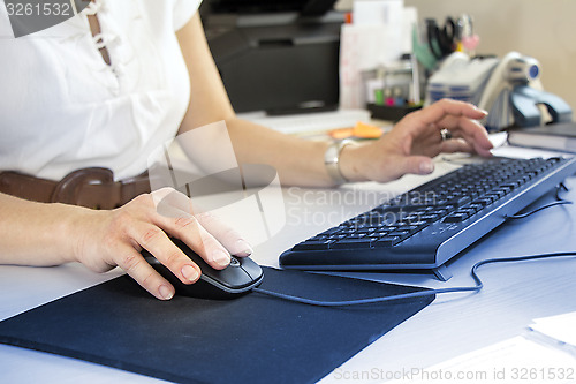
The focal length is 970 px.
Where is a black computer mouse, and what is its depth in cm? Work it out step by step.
Location: (212, 277)
Edges: (142, 255), (260, 281)
Size in pixels = √((260 - 142)² + (281 - 255)²) = 121 px
Real size ≈ 10.4 cm
Depth = focal length · real size / size in pixels = 970 · 10.4 / 121 = 83.4 cm
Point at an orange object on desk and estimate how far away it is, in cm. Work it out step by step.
Location: (357, 132)
Edges: (330, 134), (381, 130)
Size in pixels = √((381 - 330)² + (134 - 130)²) = 51 px
Real size ≈ 7.6 cm
Depth = focal length · real size / size in pixels = 970 · 7.6 / 51 = 144.5 cm
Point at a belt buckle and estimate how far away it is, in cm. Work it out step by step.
Location: (80, 183)
Edges: (52, 193), (119, 188)
Size in pixels = √((119 - 52)² + (193 - 188)²) = 67 px
Real size ≈ 7.5 cm
Depth = focal length · real size / size in pixels = 970 · 7.5 / 67 = 108.6 cm
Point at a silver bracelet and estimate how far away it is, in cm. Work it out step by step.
Location: (335, 160)
Edges: (334, 182), (336, 142)
Size in pixels = √((336 - 334)² + (182 - 142)²) = 40 px
Real size ≈ 4.9 cm
Depth = focal length · real size / size in pixels = 970 · 4.9 / 40 = 118.8 cm
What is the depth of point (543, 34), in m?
1.677
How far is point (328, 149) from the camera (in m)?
1.201
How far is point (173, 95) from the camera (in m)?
1.218
